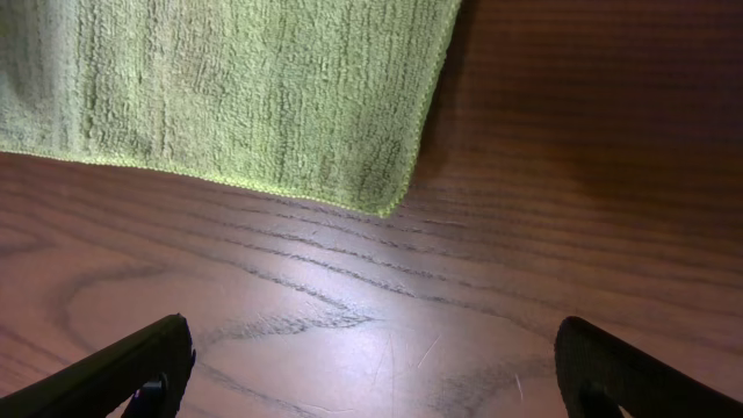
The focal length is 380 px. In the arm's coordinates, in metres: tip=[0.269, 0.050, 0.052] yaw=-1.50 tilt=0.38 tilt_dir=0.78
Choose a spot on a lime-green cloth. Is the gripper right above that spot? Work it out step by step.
Lime-green cloth: pixel (259, 94)
Where the gripper would land: (407, 269)
Offset right in the image ≈ -0.066 m
Offset up in the image ≈ 0.073 m
Image right, in the arm's axes = (cos(yaw), sin(yaw)) = (cos(-1.50), sin(-1.50)) = (0.071, -0.997)
Image up, in the arm's axes = (-sin(yaw), cos(yaw)) = (0.997, 0.071)
Move = offset right · image right + offset up · image up = -0.066 · (0.071, -0.997) + 0.073 · (0.997, 0.071) = (0.068, 0.071) m
Target = tip + move = (0.269, 0.050) + (0.068, 0.071) = (0.337, 0.121) m
Distance to move = √(0.068² + 0.071²) = 0.098 m
Lined up (within 0.02 m)? 0.098 ≥ 0.02, so no
